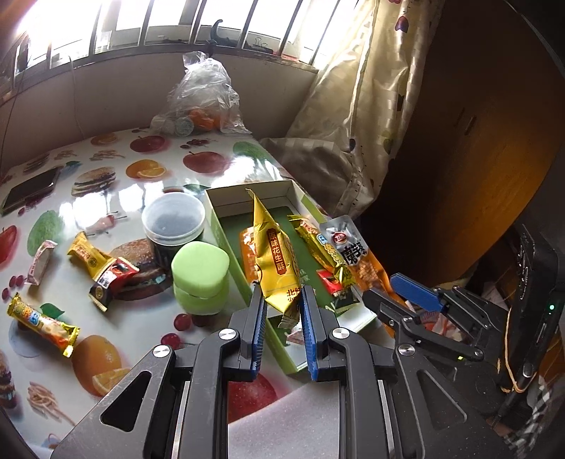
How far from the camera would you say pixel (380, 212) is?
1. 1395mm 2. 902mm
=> 2. 902mm
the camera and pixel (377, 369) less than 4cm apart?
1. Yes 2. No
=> 2. No
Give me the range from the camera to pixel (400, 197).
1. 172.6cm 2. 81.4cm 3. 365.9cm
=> 2. 81.4cm
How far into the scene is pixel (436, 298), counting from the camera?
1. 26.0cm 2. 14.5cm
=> 2. 14.5cm
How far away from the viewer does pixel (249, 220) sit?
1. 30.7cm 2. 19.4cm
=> 1. 30.7cm
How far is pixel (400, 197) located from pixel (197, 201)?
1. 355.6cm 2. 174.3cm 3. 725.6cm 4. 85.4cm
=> 4. 85.4cm
